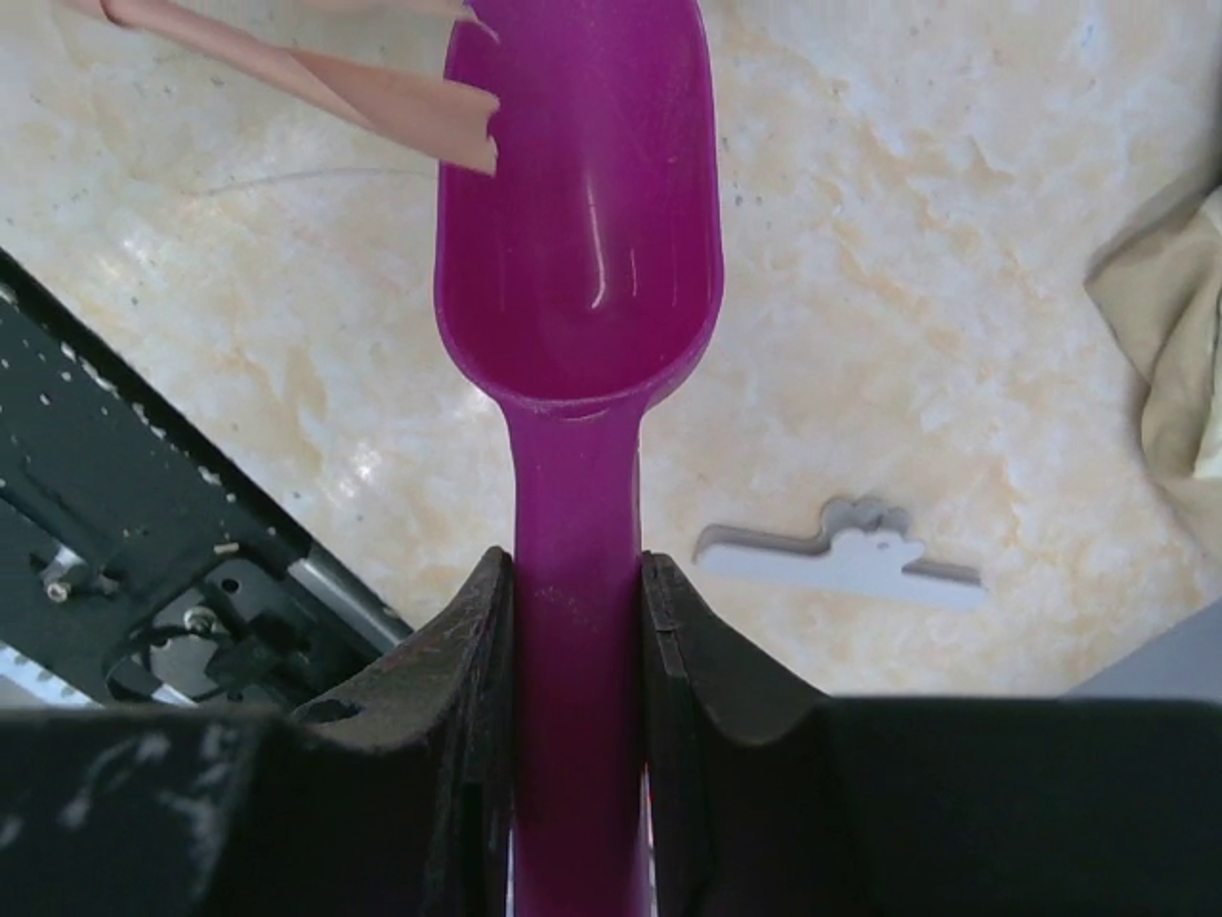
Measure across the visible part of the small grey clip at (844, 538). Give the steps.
Real size ≈ 4.4 cm
Endpoints: (837, 591), (850, 498)
Apparent size = √((850 - 837)² + (591 - 498)²) = 94 px
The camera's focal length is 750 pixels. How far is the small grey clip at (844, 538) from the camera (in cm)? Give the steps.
Depth = focal length × real size / apparent size = 750 × 4.4 / 94 = 35.1 cm
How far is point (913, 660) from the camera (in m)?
0.386
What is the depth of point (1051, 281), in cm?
31.1
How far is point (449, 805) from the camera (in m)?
0.063
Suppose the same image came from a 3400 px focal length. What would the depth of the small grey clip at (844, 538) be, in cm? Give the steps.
Depth = focal length × real size / apparent size = 3400 × 4.4 / 94 = 159.1 cm
